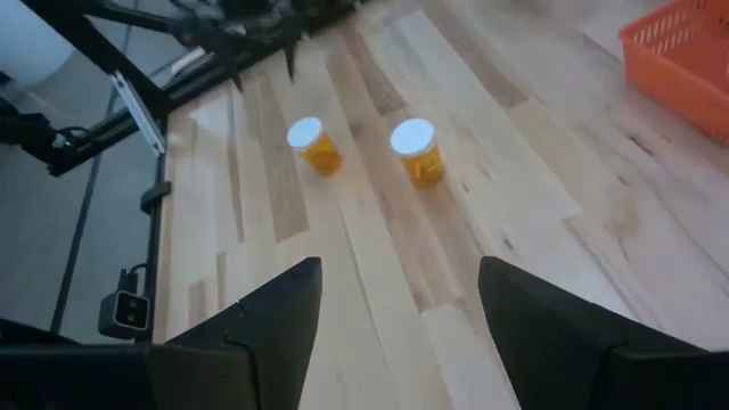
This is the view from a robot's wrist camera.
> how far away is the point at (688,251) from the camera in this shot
about 290 millimetres
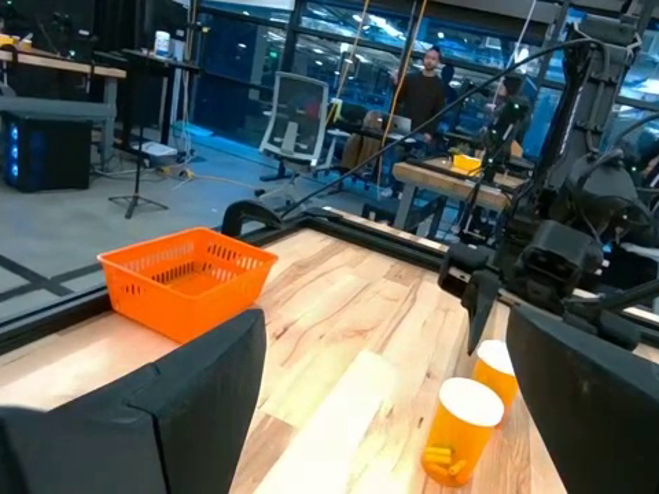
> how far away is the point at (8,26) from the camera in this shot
about 2599 millimetres
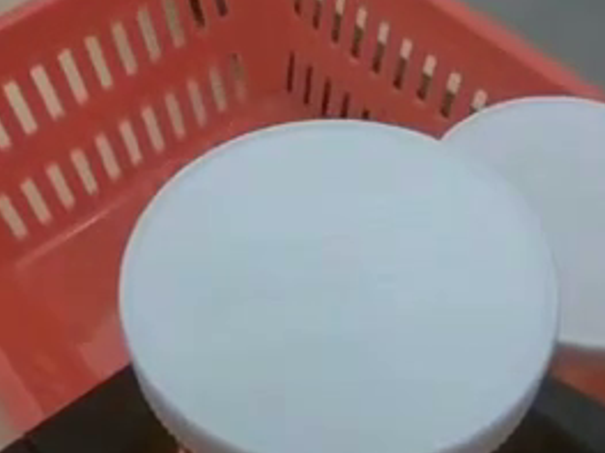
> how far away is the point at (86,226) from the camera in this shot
about 190 millimetres
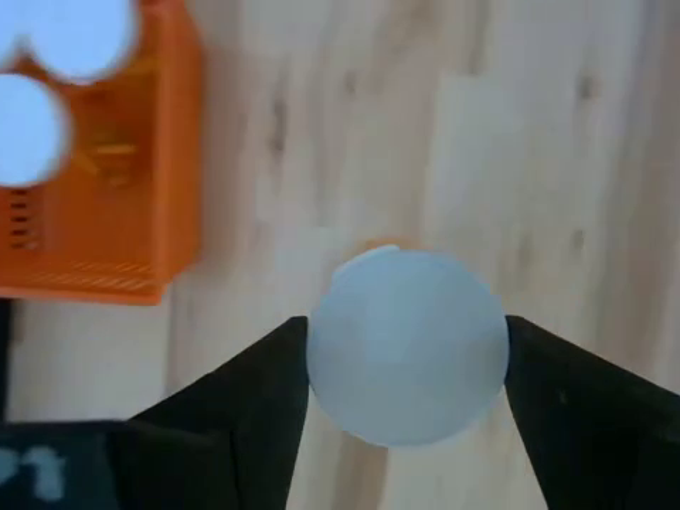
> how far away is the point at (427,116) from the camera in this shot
about 234 millimetres
